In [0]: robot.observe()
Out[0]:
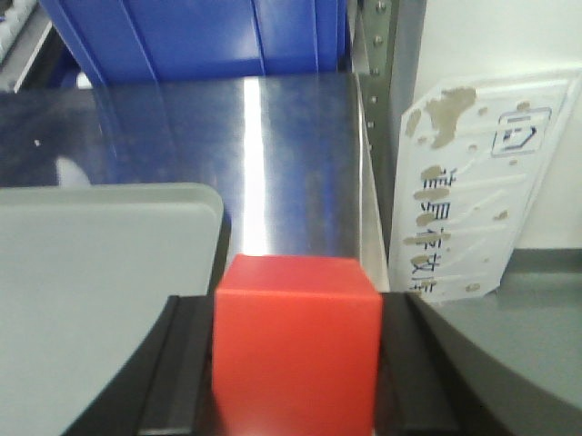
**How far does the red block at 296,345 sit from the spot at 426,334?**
0.027 m.

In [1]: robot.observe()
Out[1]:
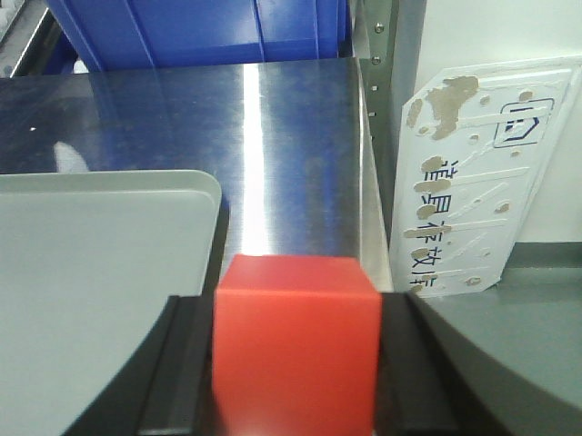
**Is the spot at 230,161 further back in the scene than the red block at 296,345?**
Yes.

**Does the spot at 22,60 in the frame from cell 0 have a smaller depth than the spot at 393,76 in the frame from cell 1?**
Yes.

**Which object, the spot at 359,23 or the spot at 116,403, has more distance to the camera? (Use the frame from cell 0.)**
The spot at 359,23.

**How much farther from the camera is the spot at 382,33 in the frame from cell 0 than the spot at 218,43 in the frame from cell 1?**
0.103 m.

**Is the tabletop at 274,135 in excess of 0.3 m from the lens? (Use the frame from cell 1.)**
Yes.

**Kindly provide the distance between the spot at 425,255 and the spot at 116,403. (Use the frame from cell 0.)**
1.051 m.

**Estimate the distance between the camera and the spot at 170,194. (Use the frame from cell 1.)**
0.389 m.

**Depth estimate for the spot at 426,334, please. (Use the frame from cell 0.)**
0.093 m.

